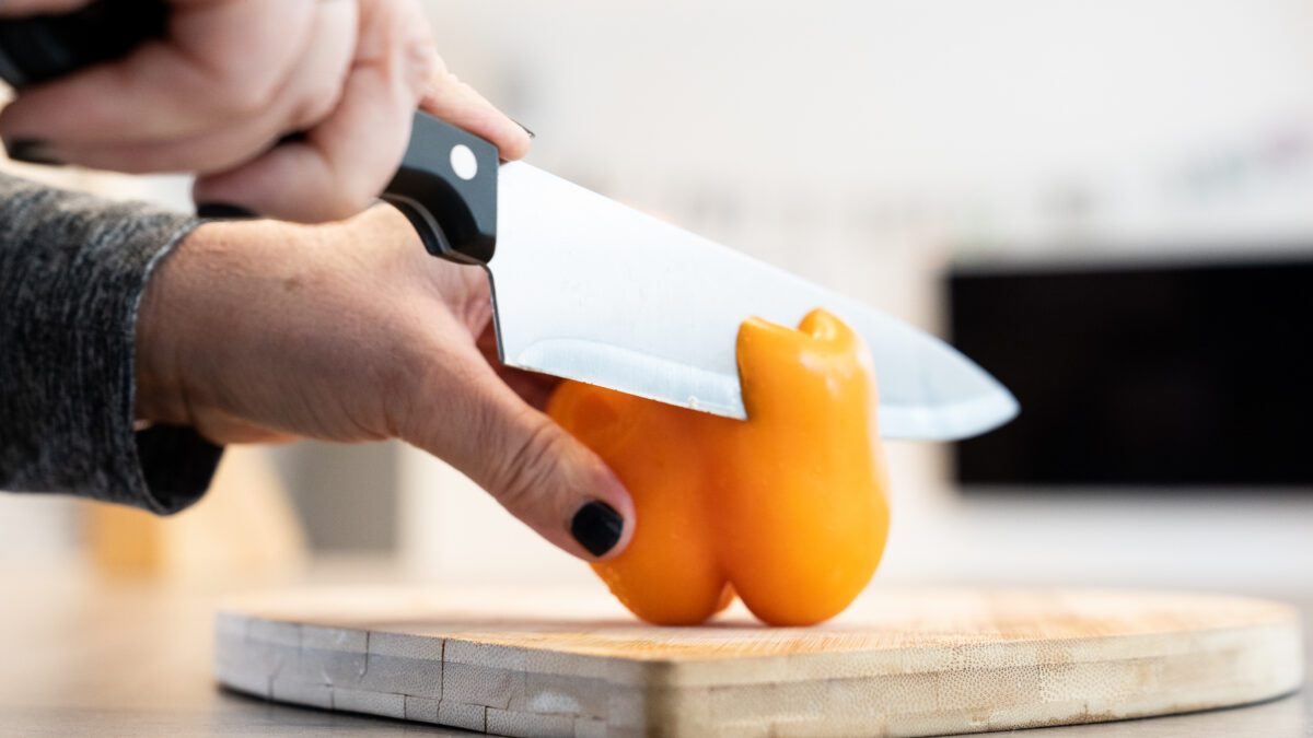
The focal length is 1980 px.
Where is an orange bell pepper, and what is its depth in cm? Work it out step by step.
Position in the image: (747, 483)
Opposite edges: (600, 575), (873, 402)
Size in pixels = √((873 − 600)² + (575 − 402)²) = 323 px
Actual size ≈ 8.4 cm
Distance = focal length × actual size / size in pixels = 1980 × 8.4 / 323 = 51.5 cm
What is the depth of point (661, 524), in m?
0.513
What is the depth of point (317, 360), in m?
0.524
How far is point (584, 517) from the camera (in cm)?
49.9
